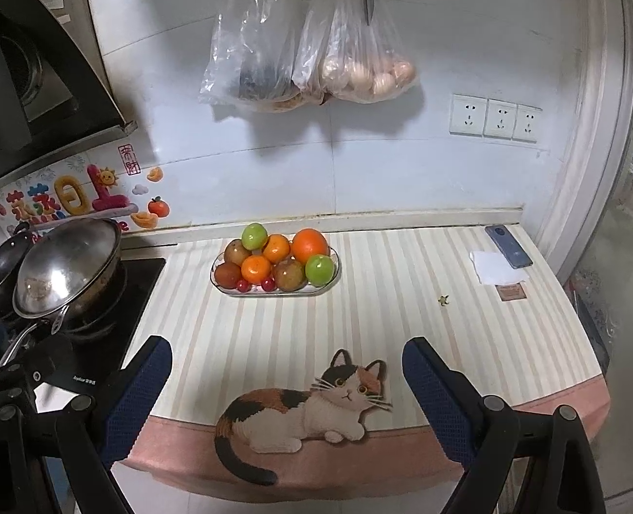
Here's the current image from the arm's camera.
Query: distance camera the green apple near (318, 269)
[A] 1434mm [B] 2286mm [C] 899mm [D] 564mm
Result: [D]
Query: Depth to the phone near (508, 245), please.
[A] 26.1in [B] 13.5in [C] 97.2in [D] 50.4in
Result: [A]
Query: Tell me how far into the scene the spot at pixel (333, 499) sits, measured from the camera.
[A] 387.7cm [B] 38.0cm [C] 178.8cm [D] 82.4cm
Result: [B]
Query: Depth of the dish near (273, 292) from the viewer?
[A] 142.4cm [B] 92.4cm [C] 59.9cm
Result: [C]
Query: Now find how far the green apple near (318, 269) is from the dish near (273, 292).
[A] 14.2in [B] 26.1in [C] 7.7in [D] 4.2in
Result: [D]
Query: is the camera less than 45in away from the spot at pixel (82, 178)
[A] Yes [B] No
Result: [A]
